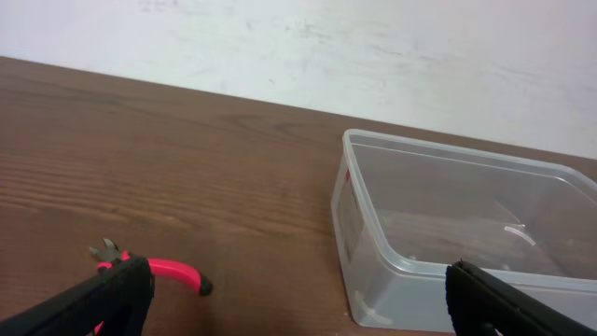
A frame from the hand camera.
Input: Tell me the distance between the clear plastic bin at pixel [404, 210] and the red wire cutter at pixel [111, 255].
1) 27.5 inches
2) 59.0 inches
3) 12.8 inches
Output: 3)
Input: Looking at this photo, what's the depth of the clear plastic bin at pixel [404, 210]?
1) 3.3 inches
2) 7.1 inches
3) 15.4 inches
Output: 3)
